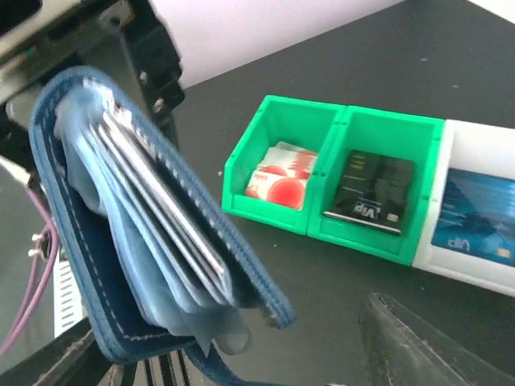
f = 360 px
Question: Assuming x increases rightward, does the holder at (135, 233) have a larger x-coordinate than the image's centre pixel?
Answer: No.

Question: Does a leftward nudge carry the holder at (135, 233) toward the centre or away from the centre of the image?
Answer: Away from the centre.

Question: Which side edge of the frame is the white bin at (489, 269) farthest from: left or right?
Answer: Left.

